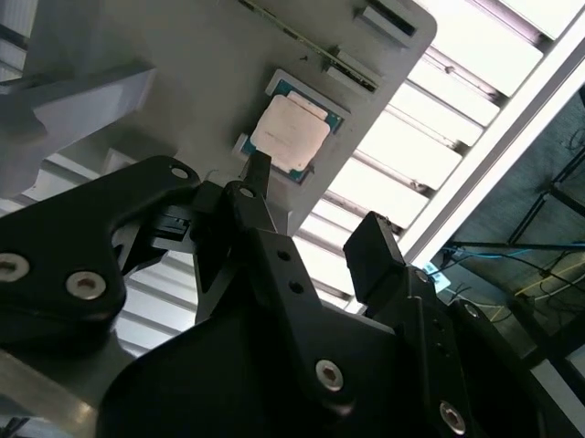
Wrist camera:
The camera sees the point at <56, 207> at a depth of 7.6 cm.
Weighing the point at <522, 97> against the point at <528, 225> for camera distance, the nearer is the point at <522, 97>.
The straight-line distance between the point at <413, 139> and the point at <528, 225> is 118.9 cm.
